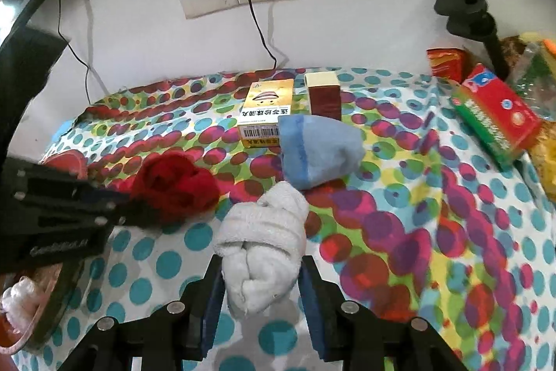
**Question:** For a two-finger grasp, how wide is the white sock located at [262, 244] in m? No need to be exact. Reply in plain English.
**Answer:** Looks like 0.04 m.

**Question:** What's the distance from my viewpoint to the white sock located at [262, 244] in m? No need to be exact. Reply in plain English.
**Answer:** Somewhere near 0.11 m.

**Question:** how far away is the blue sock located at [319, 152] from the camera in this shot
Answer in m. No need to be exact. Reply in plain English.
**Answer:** Roughly 0.17 m.

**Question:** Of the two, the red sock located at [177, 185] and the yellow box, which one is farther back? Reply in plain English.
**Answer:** Looks like the yellow box.

